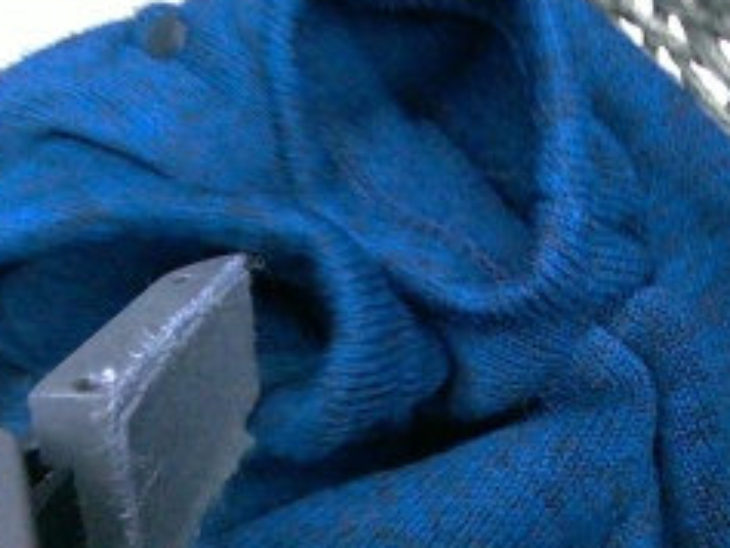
(1) Estimate the camera's range to the blue knitted garment at pixel (469, 232). Use centimetres.
Solution: 11.9
(2) How far is the point at (494, 506) from me, looking through this camera in centimetres?
Solution: 9.8
(3) farther from camera: the point at (525, 53) or the point at (599, 96)?
Solution: point at (599, 96)
(4) Am I right that the point at (44, 1) is closer to the camera than the point at (244, 435), or not? (yes/no)
Solution: No.
(5) Would you say the point at (673, 334) sits under 14 cm away from the camera? (yes/no)
Solution: Yes.
